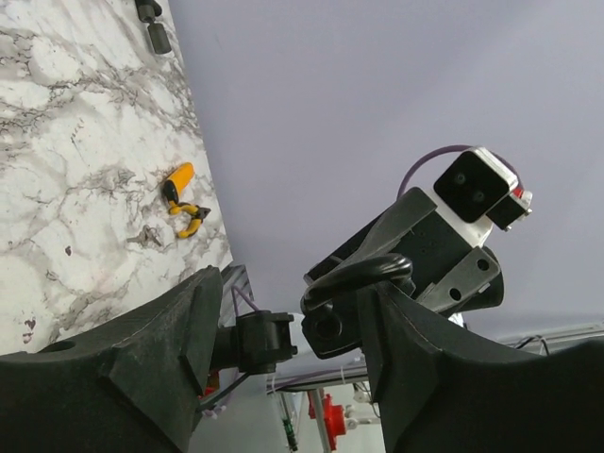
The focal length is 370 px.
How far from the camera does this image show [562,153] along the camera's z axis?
73.8 centimetres

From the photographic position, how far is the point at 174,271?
21.80 inches

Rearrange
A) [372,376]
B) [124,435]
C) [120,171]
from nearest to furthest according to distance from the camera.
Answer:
[124,435] → [372,376] → [120,171]

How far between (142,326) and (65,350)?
0.75 inches

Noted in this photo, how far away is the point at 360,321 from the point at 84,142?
39.6cm

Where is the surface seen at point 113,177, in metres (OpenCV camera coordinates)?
(-0.235, -0.065, 0.451)

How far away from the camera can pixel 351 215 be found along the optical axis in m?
0.81

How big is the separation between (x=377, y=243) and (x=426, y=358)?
14.8cm

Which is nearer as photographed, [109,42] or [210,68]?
[109,42]

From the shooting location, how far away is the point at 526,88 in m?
0.72

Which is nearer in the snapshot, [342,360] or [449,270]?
[449,270]

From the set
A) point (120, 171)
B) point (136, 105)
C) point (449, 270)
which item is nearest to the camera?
point (449, 270)

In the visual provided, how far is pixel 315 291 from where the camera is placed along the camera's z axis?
0.434 feet

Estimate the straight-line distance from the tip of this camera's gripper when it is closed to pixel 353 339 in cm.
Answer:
4.5

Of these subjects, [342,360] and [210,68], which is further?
[342,360]

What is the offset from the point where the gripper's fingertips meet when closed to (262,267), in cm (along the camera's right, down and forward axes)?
(-9.1, 6.5, 70.2)

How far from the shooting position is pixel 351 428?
59.51 inches

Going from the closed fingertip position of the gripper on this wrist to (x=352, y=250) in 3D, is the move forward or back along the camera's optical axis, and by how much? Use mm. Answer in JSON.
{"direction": "forward", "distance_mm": 100}

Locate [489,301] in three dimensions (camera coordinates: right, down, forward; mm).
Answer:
(156, 60, 312)

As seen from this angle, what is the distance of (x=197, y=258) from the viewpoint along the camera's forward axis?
64.5 centimetres

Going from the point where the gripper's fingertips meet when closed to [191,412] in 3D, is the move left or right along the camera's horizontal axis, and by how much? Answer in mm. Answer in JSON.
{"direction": "left", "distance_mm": 29}

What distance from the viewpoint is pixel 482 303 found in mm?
312

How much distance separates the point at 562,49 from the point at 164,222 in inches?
31.26

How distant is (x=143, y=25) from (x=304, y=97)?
31.8cm

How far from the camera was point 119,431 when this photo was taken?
71mm

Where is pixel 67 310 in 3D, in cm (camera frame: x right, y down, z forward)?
(-22.2, 7.4, 34.2)

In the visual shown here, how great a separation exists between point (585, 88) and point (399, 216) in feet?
2.38
